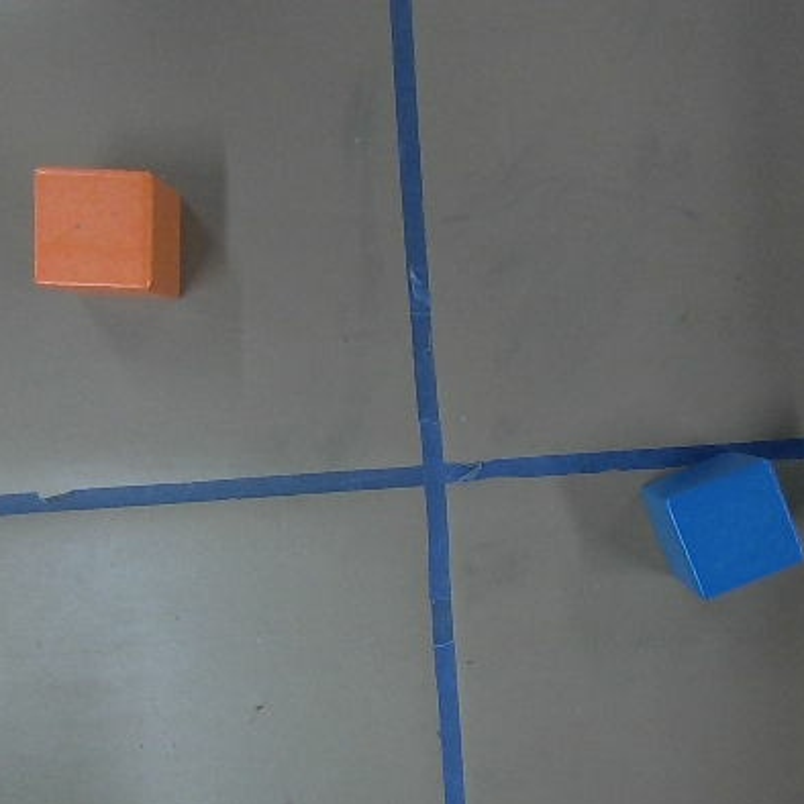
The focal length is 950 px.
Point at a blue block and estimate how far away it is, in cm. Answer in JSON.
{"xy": [719, 515], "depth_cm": 41.1}
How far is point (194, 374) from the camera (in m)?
0.451
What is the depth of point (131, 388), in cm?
45.1
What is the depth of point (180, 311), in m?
0.448
